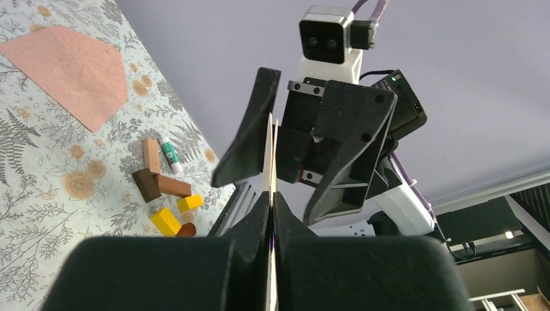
How much farther than the spot at <47, 166> is the spot at <445, 34> from the camera?
1: 25.9 cm 2: 16.0 cm 3: 67.3 cm 4: 41.7 cm
1
How distant is the spot at <449, 267> from the spot at <534, 107>?
1: 90.9 cm 2: 52.1 cm
1
Give me the depth of the spot at <99, 142>.
1: 47.4 cm 2: 116.2 cm 3: 74.2 cm 4: 182.0 cm
1
Which is at less depth: the spot at <72, 166> or the spot at <257, 54>?
1: the spot at <257, 54> 2: the spot at <72, 166>
2
I'd like the distance from the camera to the spot at <534, 107>.
1: 68.5 cm 2: 40.7 cm
1
Range to the spot at <449, 267>?
1: 1.0 cm 2: 6.1 cm 3: 3.3 cm 4: 1.8 cm
3
